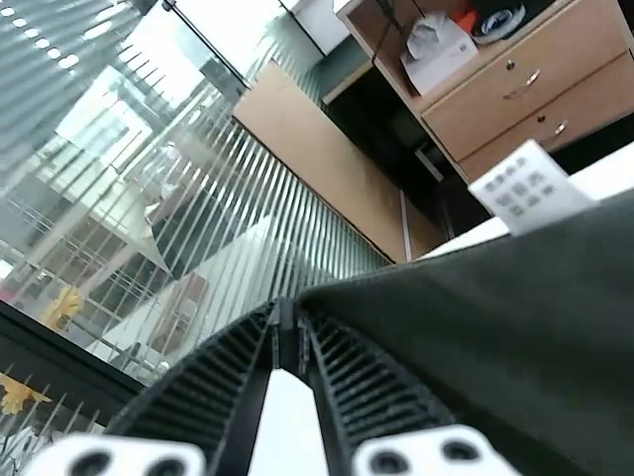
**Tell me how far into the scene the surface at (563,134) sits, measured from the camera. (Unit: inches) Answer in JSON.**
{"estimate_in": 65.8}

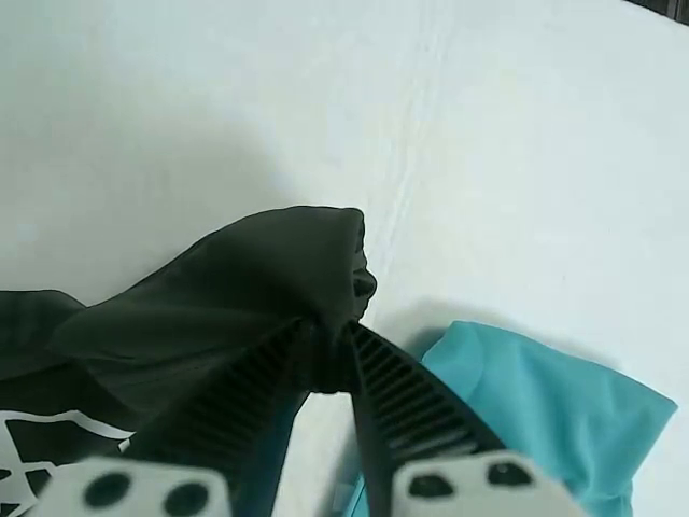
**Tell me how far into the scene the surface at (228,399) sits, measured from the camera. (Unit: inches) Answer in JSON.**
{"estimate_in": 3.8}

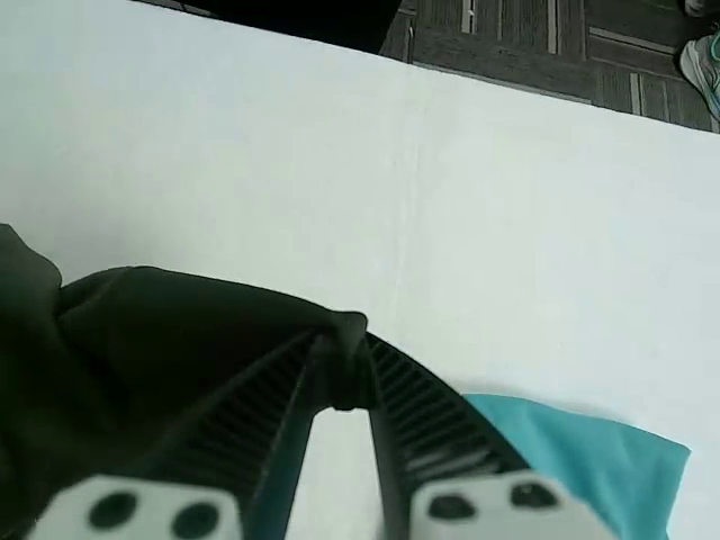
**Tell me how far into the scene the surface at (452,332) sits, measured from the camera. (Unit: inches) Answer in JSON.**
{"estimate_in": 11.9}

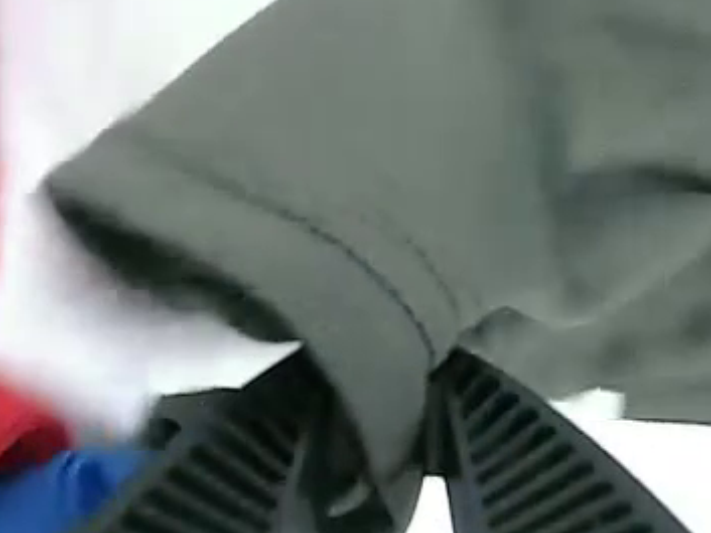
**Tell me how far into the scene the surface at (137,519) sits, measured from the camera. (Unit: inches) Answer in JSON.**
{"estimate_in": 3.7}

